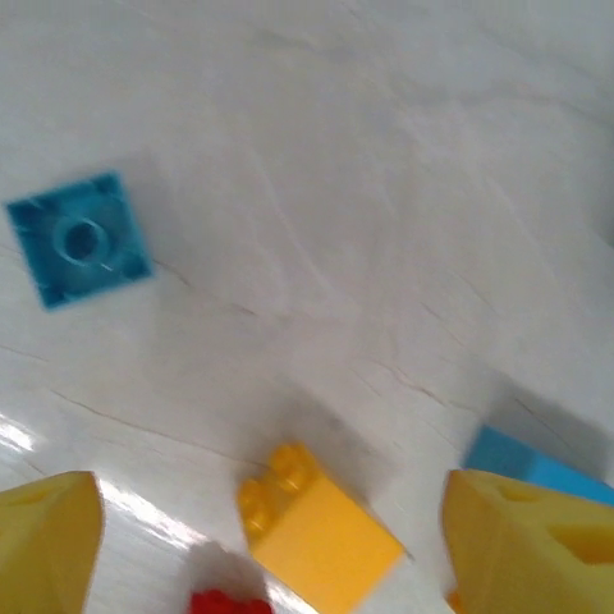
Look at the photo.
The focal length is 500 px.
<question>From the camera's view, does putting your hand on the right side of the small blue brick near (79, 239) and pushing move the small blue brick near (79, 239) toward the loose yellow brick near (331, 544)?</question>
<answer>no</answer>
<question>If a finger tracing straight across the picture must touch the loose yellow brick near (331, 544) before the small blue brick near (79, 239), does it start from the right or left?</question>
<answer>right</answer>
